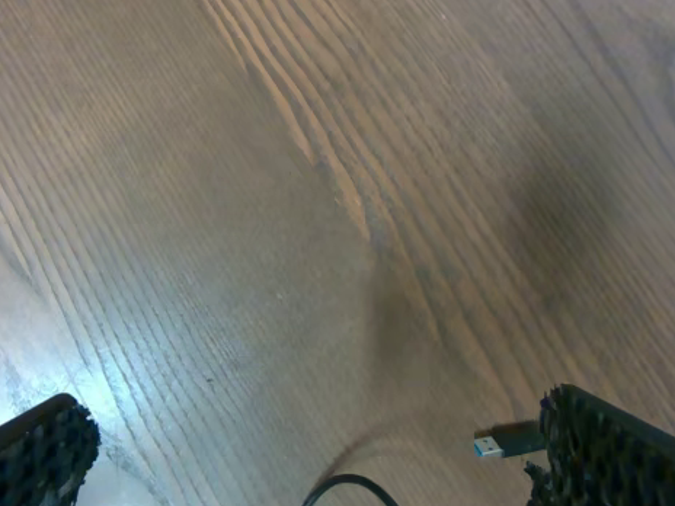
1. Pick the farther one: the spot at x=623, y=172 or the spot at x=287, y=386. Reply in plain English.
The spot at x=623, y=172 is the farther one.
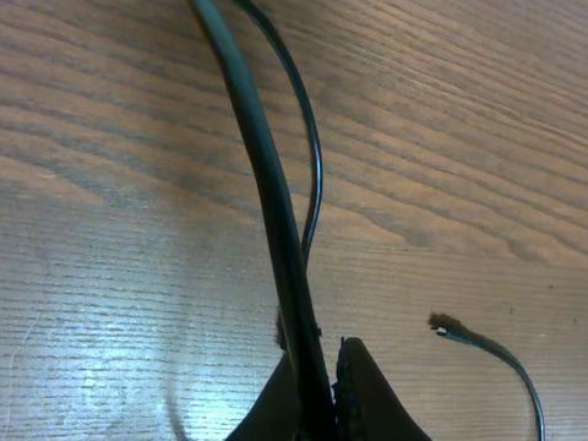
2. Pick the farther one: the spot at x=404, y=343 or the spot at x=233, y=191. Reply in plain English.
The spot at x=404, y=343 is the farther one.
